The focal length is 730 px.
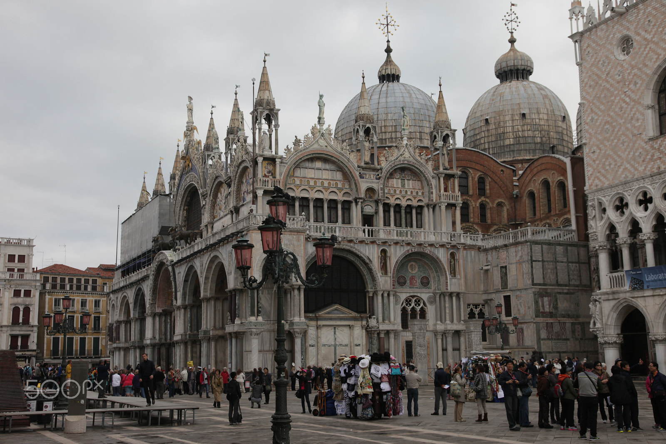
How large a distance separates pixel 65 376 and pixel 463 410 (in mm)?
14033

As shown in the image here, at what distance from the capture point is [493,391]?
2281cm

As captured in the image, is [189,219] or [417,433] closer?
[417,433]

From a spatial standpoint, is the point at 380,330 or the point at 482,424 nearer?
the point at 482,424

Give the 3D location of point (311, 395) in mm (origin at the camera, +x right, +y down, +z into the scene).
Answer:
(-801, 6464, 27438)

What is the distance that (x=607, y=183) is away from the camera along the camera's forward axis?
32.1 meters

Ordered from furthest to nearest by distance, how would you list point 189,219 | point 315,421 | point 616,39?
1. point 189,219
2. point 616,39
3. point 315,421

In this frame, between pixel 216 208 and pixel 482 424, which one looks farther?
pixel 216 208

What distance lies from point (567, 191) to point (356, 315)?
1573 centimetres

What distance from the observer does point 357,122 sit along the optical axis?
40562 millimetres

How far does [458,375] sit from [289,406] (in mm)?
6872

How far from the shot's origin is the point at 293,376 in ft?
94.7

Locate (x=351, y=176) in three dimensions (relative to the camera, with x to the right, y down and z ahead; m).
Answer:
(0.95, -2.38, 38.69)

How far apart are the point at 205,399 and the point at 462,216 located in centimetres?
2331

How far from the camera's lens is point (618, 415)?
582 inches

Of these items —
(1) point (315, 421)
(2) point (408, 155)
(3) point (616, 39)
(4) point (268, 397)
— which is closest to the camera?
(1) point (315, 421)

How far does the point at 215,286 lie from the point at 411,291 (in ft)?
33.3

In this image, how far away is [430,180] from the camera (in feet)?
132

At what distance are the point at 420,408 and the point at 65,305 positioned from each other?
16.8 metres

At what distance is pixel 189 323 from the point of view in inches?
1629

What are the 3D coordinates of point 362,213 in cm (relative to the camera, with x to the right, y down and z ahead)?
(157, -47, 3862)

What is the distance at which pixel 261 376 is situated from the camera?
2533cm

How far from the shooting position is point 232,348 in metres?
34.5
